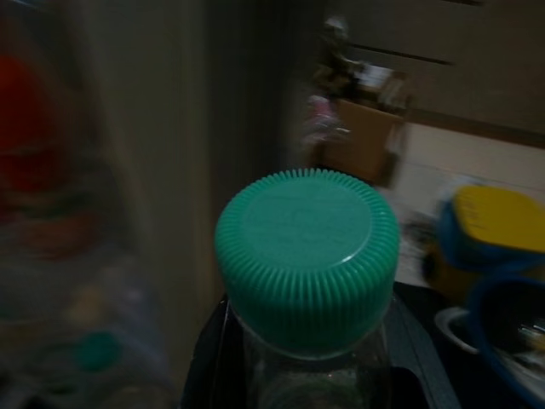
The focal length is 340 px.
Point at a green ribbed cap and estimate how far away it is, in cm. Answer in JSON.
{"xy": [307, 239], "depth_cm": 6.2}
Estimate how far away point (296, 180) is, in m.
0.073
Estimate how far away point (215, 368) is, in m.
0.069
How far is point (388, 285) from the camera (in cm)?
6.1
